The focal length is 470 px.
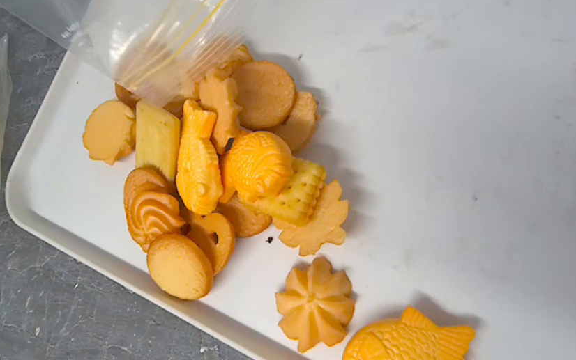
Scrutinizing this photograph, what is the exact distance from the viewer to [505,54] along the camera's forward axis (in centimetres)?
26.4

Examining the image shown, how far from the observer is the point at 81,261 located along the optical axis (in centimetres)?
29.8

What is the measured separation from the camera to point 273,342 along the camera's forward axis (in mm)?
260

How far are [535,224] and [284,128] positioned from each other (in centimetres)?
14.1

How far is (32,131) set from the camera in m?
0.35

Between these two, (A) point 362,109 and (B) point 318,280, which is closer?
(B) point 318,280

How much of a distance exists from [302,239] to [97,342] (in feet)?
0.49

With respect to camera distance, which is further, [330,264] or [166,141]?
[166,141]

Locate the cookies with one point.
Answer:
[232, 175]

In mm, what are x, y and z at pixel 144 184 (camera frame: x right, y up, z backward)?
(-88, -3, -282)

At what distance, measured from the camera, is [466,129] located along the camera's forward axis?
25.9cm

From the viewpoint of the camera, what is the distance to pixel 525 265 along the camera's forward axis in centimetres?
23.3

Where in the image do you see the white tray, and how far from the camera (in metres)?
(516, 95), 0.256 metres

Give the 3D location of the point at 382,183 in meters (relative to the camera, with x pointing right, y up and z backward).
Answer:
(0.052, -0.002, -0.266)

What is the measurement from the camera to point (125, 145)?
310 mm

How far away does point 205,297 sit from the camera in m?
0.28

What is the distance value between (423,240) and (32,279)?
0.26m

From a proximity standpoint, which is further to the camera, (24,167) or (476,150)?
(24,167)

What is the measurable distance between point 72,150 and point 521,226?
11.74 inches
